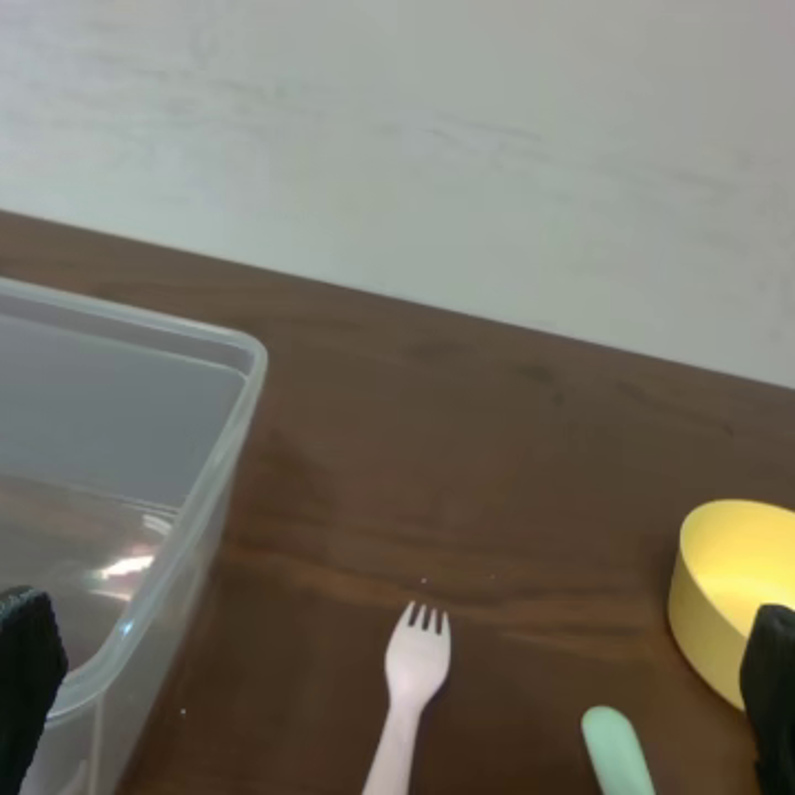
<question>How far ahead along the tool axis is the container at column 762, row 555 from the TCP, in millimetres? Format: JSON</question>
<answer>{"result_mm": 228}</answer>
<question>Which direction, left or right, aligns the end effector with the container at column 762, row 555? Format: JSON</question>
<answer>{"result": "right"}</answer>
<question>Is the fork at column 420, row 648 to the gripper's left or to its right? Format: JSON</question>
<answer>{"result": "right"}</answer>
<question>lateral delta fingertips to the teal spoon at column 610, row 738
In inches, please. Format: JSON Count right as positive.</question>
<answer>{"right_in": 3.3}</answer>
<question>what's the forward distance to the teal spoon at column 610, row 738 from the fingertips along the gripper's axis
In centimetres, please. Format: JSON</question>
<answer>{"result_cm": 12.5}</answer>
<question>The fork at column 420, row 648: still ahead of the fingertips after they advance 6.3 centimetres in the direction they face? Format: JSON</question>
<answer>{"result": true}</answer>
